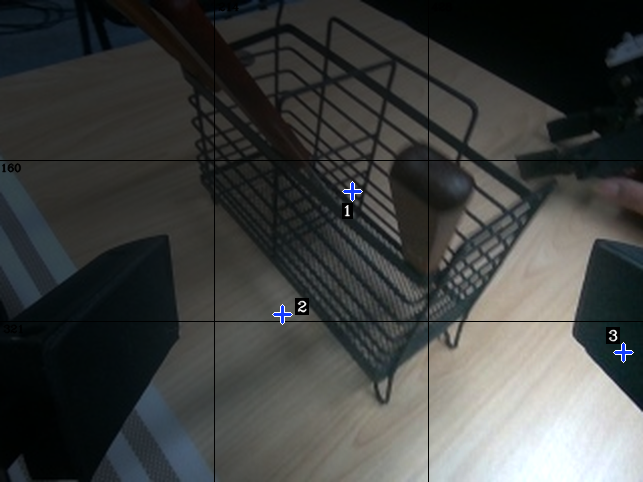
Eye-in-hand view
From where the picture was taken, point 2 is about 295 mm away.
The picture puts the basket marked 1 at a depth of 372 mm.
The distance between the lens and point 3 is 77 mm.
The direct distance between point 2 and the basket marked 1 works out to 130 mm.
